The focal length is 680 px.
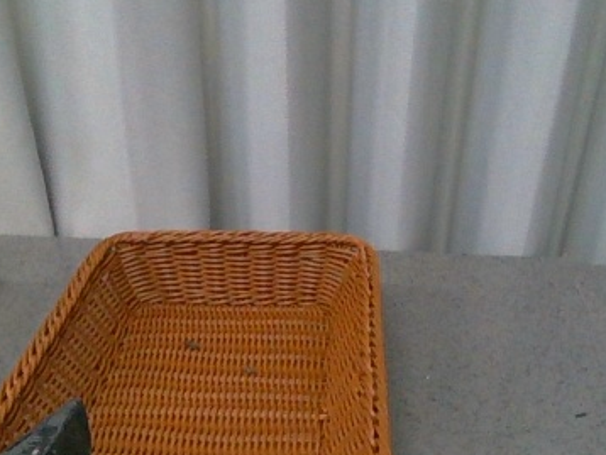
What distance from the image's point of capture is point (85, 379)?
19.46 inches

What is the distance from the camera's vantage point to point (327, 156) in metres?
0.720

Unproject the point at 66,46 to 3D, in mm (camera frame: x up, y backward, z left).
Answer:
(174, -656, 228)

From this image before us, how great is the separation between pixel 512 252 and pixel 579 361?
18.8 cm

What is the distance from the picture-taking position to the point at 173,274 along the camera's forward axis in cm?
60.7

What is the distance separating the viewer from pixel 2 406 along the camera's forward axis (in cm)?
40.7

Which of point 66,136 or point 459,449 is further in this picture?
point 66,136

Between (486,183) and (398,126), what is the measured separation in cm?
11.8

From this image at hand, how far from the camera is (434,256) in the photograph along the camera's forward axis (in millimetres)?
724

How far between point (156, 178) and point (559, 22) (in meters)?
0.409

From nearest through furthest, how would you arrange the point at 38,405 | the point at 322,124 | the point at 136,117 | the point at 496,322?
the point at 38,405 < the point at 496,322 < the point at 136,117 < the point at 322,124

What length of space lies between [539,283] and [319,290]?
232 mm

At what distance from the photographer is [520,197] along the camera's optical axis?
696 millimetres

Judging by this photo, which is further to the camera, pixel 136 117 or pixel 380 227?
pixel 380 227

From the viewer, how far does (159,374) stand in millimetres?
515

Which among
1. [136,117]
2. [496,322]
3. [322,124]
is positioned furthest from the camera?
[322,124]

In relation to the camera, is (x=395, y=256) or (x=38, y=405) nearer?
(x=38, y=405)

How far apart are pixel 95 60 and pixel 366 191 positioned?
301 millimetres

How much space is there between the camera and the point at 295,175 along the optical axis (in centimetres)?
69.4

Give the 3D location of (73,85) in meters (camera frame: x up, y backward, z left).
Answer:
(0.140, -0.672, 0.227)

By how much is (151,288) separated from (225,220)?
161mm

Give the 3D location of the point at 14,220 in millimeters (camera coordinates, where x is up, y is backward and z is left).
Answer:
(7, -742, 319)

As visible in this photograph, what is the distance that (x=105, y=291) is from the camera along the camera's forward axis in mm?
565
